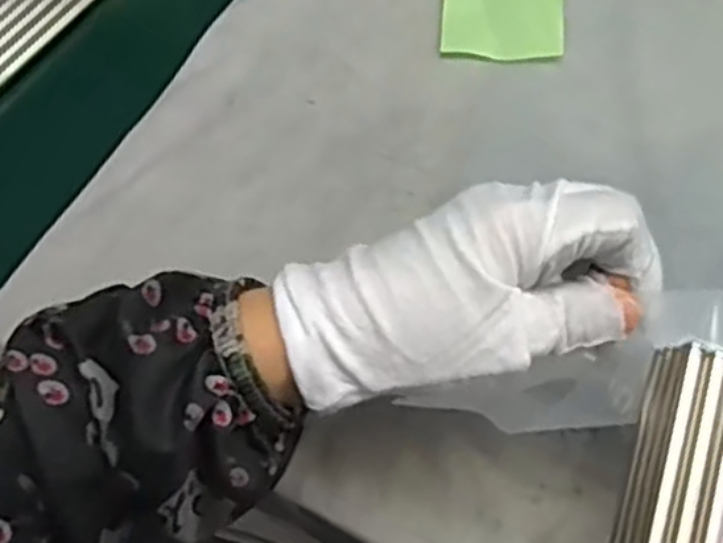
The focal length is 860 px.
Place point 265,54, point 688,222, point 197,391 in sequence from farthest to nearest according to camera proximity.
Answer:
point 265,54
point 688,222
point 197,391

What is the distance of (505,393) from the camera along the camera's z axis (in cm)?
29.5

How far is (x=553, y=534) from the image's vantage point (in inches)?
12.68

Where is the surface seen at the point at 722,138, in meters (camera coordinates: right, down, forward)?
(0.177, -0.066, 0.402)

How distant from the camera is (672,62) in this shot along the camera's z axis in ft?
1.387

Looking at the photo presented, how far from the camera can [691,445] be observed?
0.839 ft

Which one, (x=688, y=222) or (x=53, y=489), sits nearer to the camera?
(x=53, y=489)

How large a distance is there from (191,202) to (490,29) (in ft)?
0.582

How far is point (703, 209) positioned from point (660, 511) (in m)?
0.181

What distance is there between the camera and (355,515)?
34.1 centimetres

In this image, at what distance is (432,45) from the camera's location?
1.497 ft

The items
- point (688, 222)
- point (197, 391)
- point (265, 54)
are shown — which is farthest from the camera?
point (265, 54)

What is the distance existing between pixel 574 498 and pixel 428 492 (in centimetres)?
5.8

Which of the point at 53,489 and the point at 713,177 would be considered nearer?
the point at 53,489

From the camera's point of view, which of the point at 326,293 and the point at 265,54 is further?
the point at 265,54

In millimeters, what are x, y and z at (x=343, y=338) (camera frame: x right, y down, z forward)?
(-4, 20, 258)

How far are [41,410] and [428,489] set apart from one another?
0.149 metres

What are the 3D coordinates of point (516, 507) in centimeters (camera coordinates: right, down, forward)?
(6.2, 9.3, 33.2)

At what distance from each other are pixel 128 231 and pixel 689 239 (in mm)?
260

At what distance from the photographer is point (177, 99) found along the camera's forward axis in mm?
458

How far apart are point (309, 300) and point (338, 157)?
0.596ft

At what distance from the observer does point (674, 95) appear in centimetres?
41.5

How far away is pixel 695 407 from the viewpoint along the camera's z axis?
0.260 meters
